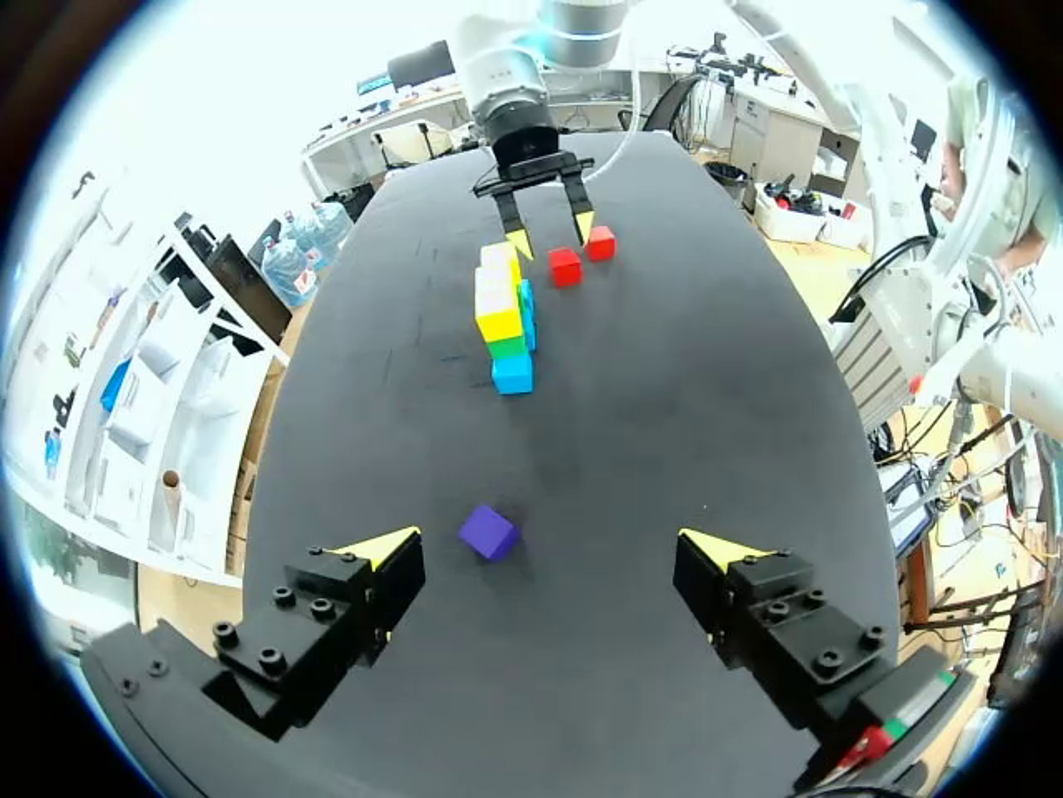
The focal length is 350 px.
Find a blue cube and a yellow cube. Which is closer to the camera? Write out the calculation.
Blue cube: at (510, 373), depth ≈ 29.7 cm
Yellow cube: at (495, 295), depth ≈ 26.0 cm
Depths: 26.0 < 29.7
Answer: yellow cube
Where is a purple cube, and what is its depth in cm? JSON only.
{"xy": [489, 532], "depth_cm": 23.5}
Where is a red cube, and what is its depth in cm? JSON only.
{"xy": [567, 270], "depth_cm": 36.0}
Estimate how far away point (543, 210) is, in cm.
46.7
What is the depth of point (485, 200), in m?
0.51
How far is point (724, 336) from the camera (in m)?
0.32
